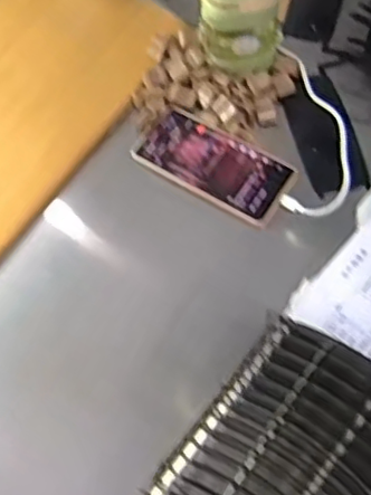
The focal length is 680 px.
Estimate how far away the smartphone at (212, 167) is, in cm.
70.2
